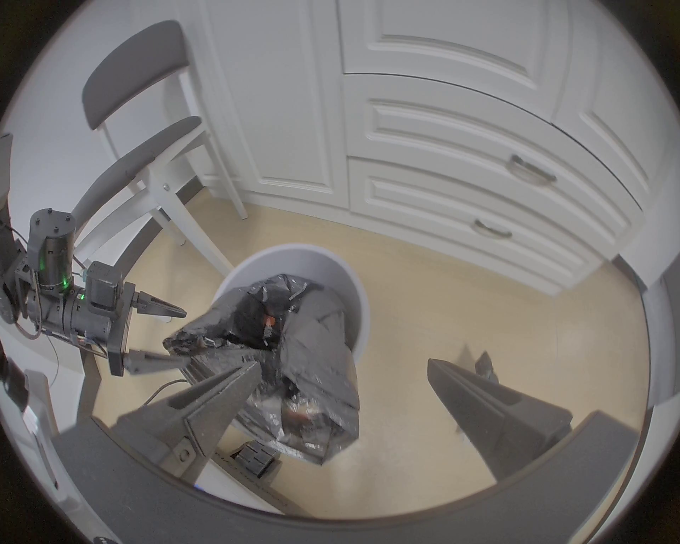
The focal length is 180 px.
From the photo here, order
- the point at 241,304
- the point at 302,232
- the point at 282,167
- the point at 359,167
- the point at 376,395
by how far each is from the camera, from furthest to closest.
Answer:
the point at 302,232, the point at 282,167, the point at 359,167, the point at 376,395, the point at 241,304

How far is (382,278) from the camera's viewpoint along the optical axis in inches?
20.40

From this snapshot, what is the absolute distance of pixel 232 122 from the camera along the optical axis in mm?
405

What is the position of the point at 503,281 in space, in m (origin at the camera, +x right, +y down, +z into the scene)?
(0.541, 0.028, 0.480)

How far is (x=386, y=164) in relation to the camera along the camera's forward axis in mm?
383

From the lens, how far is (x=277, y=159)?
48.7 centimetres

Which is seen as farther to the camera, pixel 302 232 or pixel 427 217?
pixel 302 232

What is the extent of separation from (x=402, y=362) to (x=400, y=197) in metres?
0.411

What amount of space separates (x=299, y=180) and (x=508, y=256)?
67.0 centimetres

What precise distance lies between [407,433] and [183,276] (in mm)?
867

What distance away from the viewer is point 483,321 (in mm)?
424

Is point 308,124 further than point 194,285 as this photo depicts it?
No

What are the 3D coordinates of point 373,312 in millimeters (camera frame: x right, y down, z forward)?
(88, 104, 468)

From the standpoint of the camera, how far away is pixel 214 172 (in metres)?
0.645

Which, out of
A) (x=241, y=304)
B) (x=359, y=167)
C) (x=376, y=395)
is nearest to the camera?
(x=241, y=304)

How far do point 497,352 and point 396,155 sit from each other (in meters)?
0.558

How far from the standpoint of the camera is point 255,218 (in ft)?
2.312

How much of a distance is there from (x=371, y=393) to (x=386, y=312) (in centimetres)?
20.4

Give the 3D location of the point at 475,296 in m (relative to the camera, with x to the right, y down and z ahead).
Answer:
(0.402, 0.071, 0.465)

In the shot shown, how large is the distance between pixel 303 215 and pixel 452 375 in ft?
2.285

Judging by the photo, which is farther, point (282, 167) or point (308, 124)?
point (282, 167)

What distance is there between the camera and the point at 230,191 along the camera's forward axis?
0.592m

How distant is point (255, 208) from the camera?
742mm
